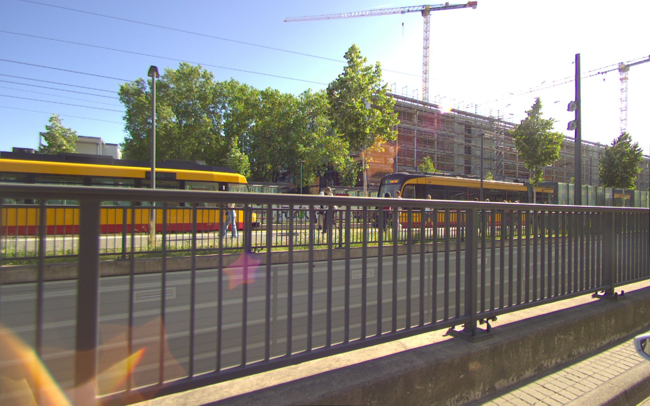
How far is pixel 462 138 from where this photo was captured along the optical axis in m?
68.2

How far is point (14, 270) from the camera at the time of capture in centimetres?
537

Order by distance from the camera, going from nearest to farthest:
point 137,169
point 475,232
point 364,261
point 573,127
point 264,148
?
point 475,232, point 364,261, point 137,169, point 573,127, point 264,148

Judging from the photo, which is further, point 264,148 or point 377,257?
point 264,148

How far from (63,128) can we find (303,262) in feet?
62.5

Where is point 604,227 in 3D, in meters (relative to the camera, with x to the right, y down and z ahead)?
(3.19, 0.24, 3.84)

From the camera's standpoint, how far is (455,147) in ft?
219

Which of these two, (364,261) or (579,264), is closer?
(579,264)

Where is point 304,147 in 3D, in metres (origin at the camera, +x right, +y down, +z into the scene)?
(-2.79, -6.81, 40.69)

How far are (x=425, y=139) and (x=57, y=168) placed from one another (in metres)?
67.0

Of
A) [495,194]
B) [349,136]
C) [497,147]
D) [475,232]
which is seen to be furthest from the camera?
[497,147]

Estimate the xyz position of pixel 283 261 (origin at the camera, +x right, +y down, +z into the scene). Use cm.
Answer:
(-103, 127, 792)

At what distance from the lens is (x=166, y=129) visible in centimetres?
5274

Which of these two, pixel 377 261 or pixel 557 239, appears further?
pixel 377 261

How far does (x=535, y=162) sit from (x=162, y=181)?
60.2 feet

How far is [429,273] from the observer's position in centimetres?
1042

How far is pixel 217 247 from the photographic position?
8.45m

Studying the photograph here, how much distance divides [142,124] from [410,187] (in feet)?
123

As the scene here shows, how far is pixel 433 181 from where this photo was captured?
19.6 metres

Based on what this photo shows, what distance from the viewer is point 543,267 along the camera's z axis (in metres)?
3.18

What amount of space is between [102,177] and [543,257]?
15.9 m

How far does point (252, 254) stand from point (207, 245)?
46.0 inches

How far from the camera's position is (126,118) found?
4394 cm
